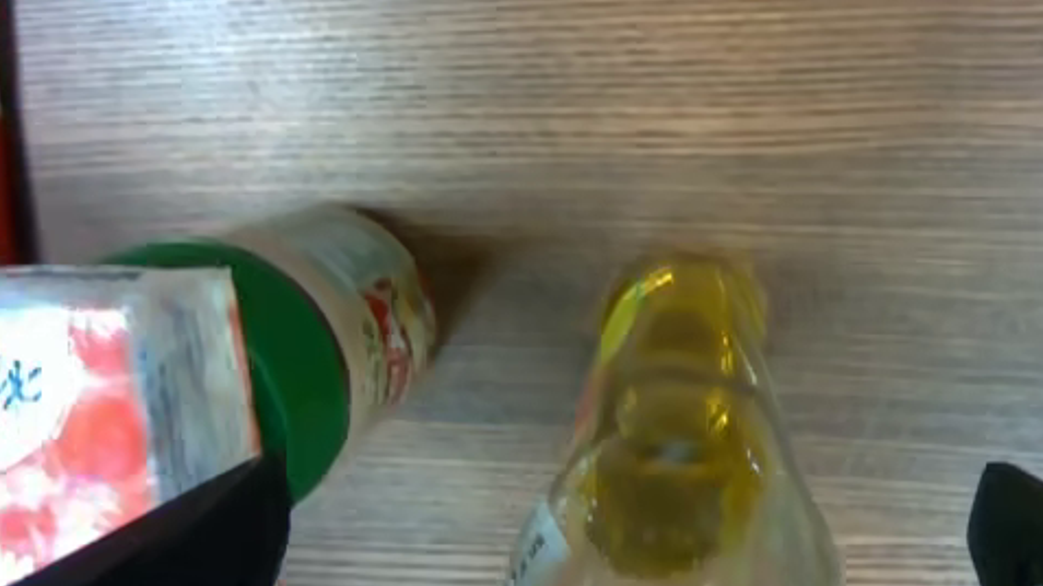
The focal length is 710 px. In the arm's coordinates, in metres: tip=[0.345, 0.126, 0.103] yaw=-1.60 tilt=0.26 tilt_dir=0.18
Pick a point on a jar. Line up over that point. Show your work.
Jar: at (337, 315)
Going straight down, the gripper lands at: (652, 294)
Offset right in the image ≈ -0.069 m
Offset up in the image ≈ 0.006 m, after correcting for the viewing angle (in raw pixels, the point is below the landing spot)
Image right, in the arm's axes = (cos(yaw), sin(yaw)) = (cos(-1.60), sin(-1.60)) = (-0.029, -1.000)
Image up, in the arm's axes = (-sin(yaw), cos(yaw)) = (1.000, -0.029)
Move = offset right × image right + offset up × image up = -0.069 × (-0.029, -1.000) + 0.006 × (1.000, -0.029) = (0.008, 0.069) m
Target = tip + move = (0.345, 0.126) + (0.008, 0.069) = (0.353, 0.195) m
Length of the move = √(0.008² + 0.069²) = 0.069 m
Lined up already (within 0.02 m)? 0.069 ≥ 0.02, so no
